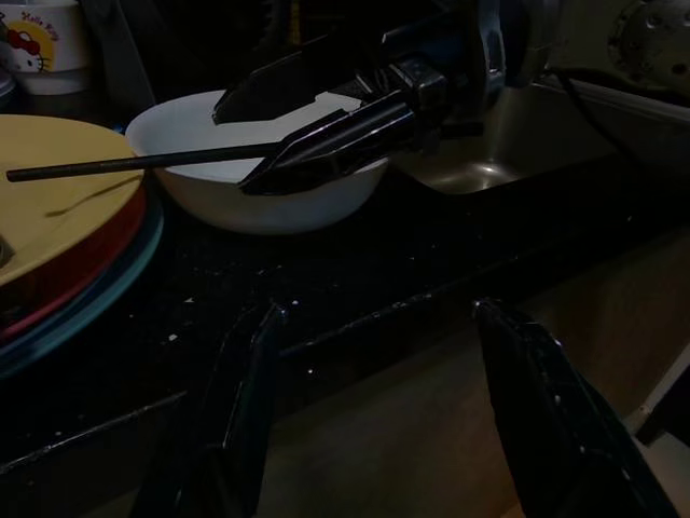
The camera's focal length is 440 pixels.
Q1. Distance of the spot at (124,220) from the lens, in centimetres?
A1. 19.7 centimetres

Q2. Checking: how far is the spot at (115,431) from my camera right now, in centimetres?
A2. 15.4 centimetres

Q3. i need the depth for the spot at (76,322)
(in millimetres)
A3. 162 millimetres

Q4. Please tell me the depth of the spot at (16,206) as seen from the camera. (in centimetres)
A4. 20.9 centimetres

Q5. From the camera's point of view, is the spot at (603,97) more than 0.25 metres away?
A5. Yes

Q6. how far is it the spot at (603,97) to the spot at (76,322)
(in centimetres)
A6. 65.6 centimetres

